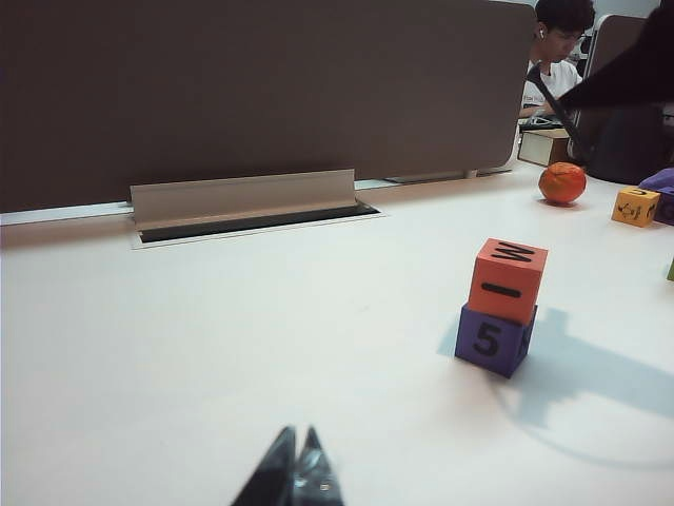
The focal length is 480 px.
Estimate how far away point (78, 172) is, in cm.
68.1
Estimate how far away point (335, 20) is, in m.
0.75
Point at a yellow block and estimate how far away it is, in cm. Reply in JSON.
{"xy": [635, 206], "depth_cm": 78.5}
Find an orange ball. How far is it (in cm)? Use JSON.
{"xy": [562, 181], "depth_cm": 85.3}
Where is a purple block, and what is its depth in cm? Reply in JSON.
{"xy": [490, 342], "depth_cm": 40.8}
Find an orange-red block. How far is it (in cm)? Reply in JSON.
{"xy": [509, 268], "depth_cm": 37.8}
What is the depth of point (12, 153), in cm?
63.7
